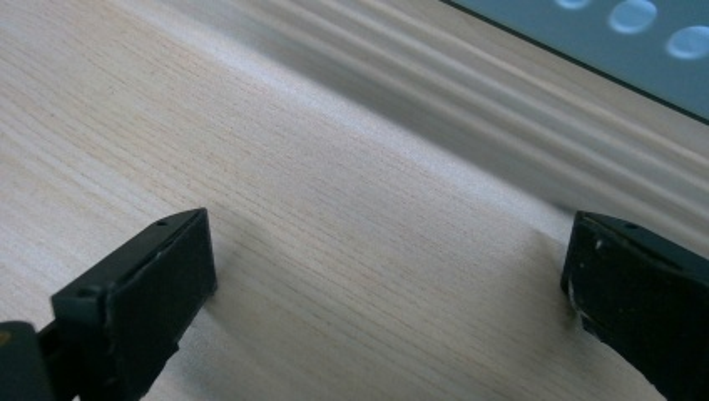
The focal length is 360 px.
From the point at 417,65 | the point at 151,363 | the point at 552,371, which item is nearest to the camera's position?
the point at 151,363

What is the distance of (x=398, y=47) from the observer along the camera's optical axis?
11.4 centimetres

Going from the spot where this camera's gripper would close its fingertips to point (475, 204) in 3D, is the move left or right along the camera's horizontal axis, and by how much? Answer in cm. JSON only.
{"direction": "right", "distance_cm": 2.5}

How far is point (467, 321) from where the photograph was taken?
9.4 centimetres

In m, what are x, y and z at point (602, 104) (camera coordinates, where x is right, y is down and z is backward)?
(0.075, -0.029, -0.108)

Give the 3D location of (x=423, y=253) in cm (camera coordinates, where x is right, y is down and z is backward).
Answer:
(1.9, 1.4, -9.8)

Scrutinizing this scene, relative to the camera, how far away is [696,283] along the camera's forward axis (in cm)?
5.6

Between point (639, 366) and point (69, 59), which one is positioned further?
point (69, 59)

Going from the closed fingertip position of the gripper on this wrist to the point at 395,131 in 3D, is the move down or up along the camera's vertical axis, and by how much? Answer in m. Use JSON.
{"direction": "up", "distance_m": 0.027}

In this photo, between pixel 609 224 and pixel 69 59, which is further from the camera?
pixel 69 59

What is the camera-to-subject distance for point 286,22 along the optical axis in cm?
11.6

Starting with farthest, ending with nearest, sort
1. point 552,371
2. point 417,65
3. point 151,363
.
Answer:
point 417,65, point 552,371, point 151,363

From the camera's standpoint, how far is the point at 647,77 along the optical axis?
0.330 ft

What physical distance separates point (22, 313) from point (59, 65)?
75 millimetres

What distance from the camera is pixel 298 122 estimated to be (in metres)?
0.108

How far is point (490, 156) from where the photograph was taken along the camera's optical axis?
0.105 meters

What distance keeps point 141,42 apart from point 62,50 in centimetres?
2.5

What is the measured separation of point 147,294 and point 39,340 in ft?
0.047

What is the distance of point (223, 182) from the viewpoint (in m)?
0.103

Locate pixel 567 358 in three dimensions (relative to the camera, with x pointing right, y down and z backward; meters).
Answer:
(0.054, 0.040, -0.091)

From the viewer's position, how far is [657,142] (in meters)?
0.105

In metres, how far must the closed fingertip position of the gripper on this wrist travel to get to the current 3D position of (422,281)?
0.024

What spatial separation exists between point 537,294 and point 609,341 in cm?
2.4

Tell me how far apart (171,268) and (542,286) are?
8.9 centimetres

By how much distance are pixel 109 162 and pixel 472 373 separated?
11.6 cm

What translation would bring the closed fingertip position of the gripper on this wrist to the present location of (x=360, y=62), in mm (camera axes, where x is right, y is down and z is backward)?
(-7, -49, 0)

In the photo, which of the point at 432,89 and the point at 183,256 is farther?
the point at 432,89
